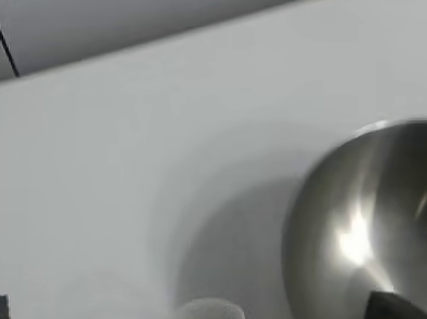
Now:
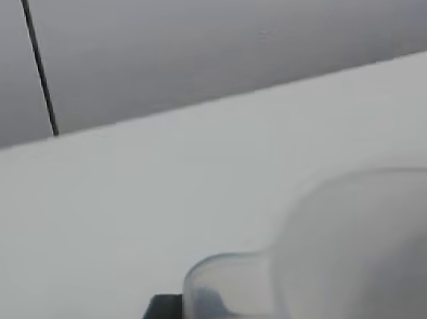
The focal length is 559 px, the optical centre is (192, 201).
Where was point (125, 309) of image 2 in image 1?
[49, 259]
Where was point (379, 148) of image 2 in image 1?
[227, 134]
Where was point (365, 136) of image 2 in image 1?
[220, 121]
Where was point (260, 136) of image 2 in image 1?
[148, 116]
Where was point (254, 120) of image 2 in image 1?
[145, 99]
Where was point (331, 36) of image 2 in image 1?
out of view
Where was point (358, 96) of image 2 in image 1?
[225, 77]
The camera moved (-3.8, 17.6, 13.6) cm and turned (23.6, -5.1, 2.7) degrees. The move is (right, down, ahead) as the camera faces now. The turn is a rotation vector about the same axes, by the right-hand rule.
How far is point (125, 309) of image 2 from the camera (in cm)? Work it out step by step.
Match in image 1: (49, 259)
Lens distortion: small
With the camera's turn undone = (49, 259) rotated by (-23.6, 5.1, -2.7) degrees = (94, 520)
Parallax in y = 520 - 309 = 211 px
Pixels from centre = 520 - 201 = 319 px
Depth = (focal length · move down - pixels from centre · move ahead) / parallax = (559 · 17.6 - 319 · 13.6) / 211 = (9838.4 - 4338.4) / 211 = 5500 / 211 = 26.1 cm
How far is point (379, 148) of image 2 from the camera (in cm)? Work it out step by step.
Match in image 1: (227, 134)
Lens distortion: small
With the camera's turn undone = (227, 134) rotated by (-23.6, 5.1, -2.7) degrees = (283, 367)
Parallax in y = 367 - 148 = 219 px
Pixels from centre = 367 - 201 = 166 px
Depth = (focal length · move down - pixels from centre · move ahead) / parallax = (559 · 17.6 - 166 · 13.6) / 219 = (9838.4 - 2257.6) / 219 = 7580.8 / 219 = 34.6 cm
